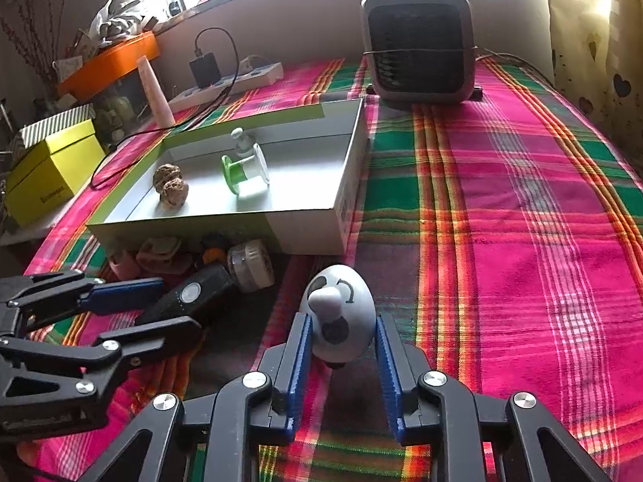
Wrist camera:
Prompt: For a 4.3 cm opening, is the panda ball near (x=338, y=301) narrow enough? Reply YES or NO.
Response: YES.

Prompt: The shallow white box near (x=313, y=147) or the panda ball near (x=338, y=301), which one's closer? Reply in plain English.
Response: The panda ball is closer to the camera.

